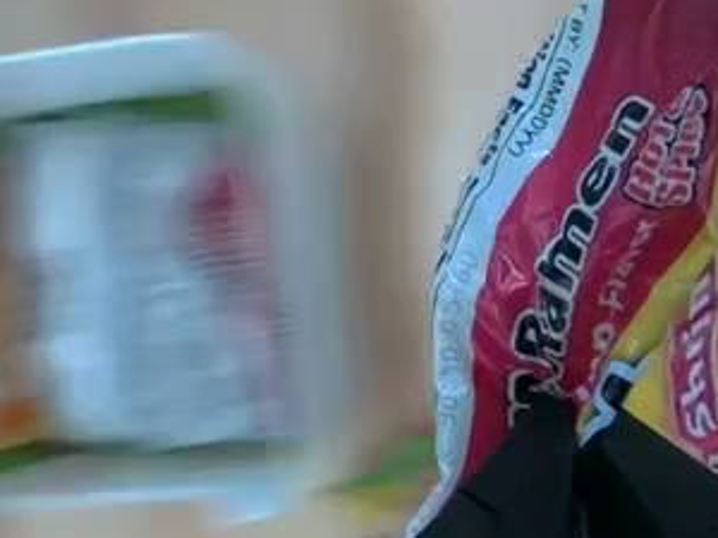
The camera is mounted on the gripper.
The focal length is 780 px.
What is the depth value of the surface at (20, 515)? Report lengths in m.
roughly 0.346m
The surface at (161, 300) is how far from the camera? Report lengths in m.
roughly 0.264m
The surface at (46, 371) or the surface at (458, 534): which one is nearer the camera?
the surface at (458, 534)
